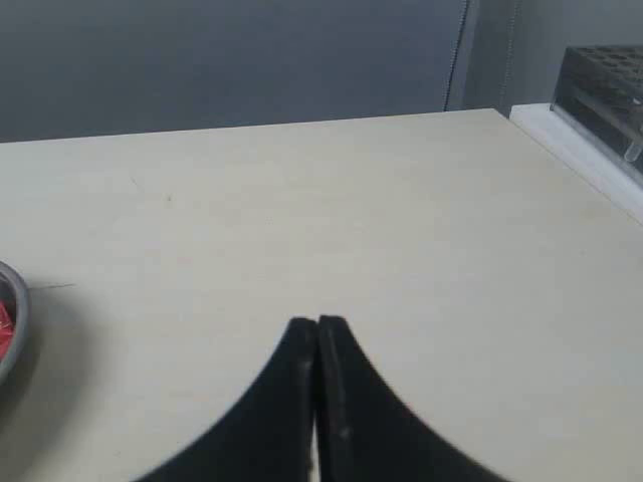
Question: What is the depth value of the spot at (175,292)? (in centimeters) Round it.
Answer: 40 cm

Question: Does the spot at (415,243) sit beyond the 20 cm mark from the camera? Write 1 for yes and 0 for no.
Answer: 1

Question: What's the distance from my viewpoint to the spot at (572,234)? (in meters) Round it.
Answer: 0.46 m

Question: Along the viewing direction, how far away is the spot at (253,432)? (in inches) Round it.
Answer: 3 in

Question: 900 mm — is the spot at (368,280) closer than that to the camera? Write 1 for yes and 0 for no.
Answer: 1

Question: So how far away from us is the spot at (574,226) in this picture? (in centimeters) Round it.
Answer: 47 cm

